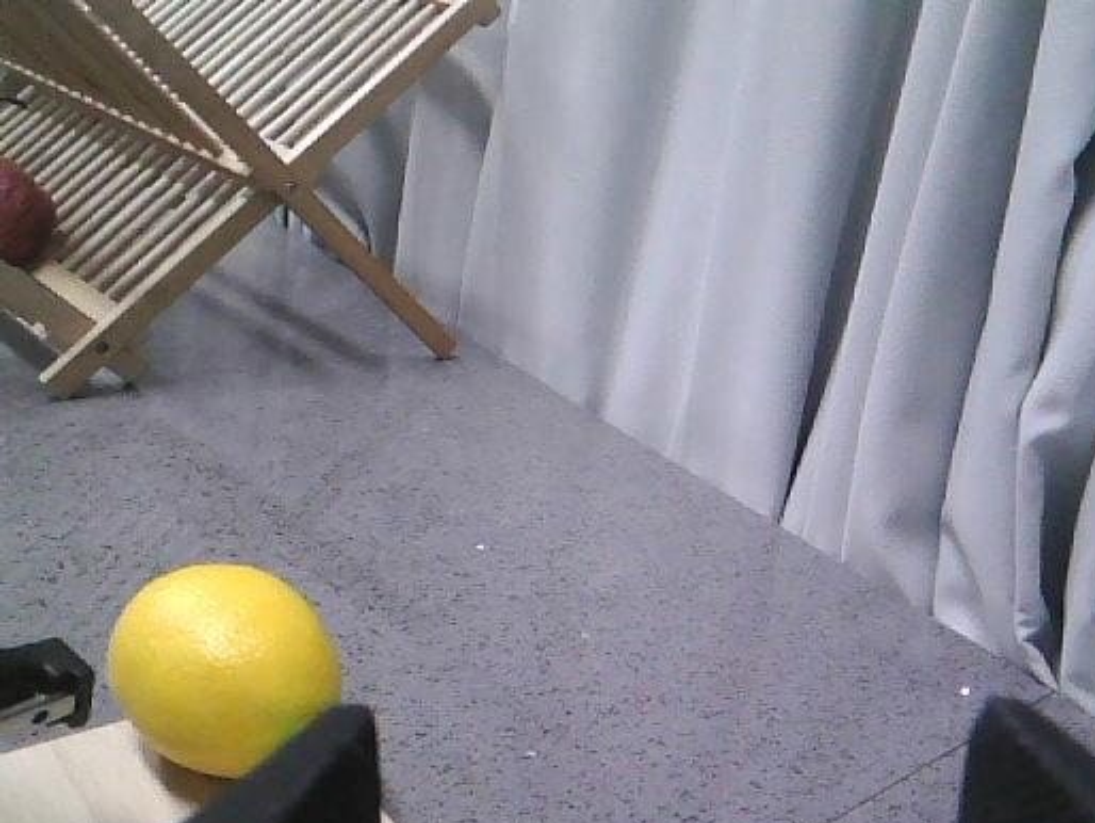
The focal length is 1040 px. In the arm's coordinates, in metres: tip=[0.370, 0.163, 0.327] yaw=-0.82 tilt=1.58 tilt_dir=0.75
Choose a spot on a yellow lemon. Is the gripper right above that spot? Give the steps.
Yellow lemon: at (224, 668)
Spot straight below the gripper: below the picture
Gap right in the picture: about -0.125 m
Gap up in the picture: about 0.190 m
Picture right, in the arm's axes = (cos(yaw), sin(yaw)) = (cos(-0.82), sin(-0.82)) = (0.682, -0.731)
Picture up, in the arm's axes = (-sin(yaw), cos(yaw)) = (0.731, 0.682)
Move = gap right * picture right + gap up * picture up = -0.125 * (0.682, -0.731) + 0.190 * (0.731, 0.682) = (0.054, 0.221) m
Goal = tip + move = (0.370, 0.163) + (0.054, 0.221) = (0.424, 0.384) m
Distance to move = sqrt(0.054^2 + 0.221^2) = 0.228 m
Lined up (within 0.02 m)? 0.228 >= 0.02, so no
